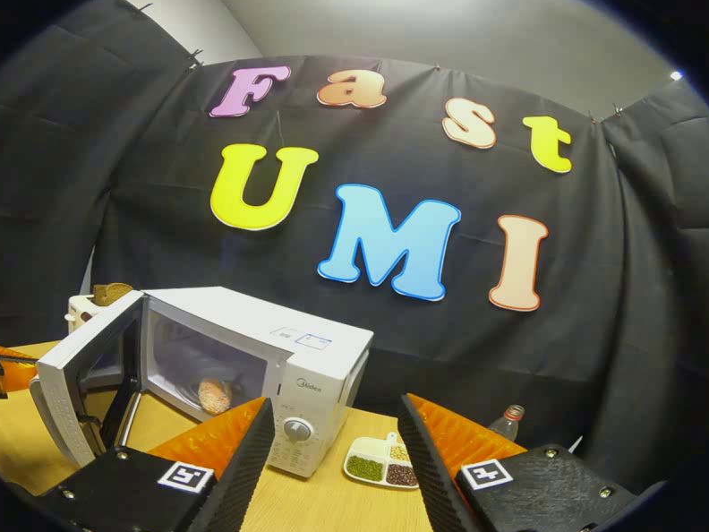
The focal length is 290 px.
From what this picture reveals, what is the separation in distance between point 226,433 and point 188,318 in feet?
1.213

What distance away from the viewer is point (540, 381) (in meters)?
0.611

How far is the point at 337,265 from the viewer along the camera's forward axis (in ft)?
2.482

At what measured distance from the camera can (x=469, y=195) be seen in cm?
74.1

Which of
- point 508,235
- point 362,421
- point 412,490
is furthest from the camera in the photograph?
point 508,235

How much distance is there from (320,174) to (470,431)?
2.669ft

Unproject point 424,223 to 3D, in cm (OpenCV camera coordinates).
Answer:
(18.8, -12.9, 74.2)

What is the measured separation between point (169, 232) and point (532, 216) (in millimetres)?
1131

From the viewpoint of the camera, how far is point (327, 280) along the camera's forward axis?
759mm

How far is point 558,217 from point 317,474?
92.7cm

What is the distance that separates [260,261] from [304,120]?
21.63 inches

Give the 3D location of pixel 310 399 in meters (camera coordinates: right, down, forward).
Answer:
(-0.052, 0.183, 0.309)

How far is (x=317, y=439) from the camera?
0.310m

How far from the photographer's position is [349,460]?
14.98 inches

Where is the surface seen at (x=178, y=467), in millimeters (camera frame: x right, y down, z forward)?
(-53, 70, 54)

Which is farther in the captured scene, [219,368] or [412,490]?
[219,368]

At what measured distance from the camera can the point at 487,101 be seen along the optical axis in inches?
31.15

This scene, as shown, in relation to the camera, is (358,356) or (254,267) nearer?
(358,356)

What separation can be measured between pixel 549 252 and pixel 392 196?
19.05 inches

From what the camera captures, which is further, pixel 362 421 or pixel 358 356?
pixel 362 421

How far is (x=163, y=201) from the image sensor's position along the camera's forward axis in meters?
0.815

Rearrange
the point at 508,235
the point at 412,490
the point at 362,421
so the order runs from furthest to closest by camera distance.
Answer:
the point at 508,235 → the point at 362,421 → the point at 412,490

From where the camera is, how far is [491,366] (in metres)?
0.657
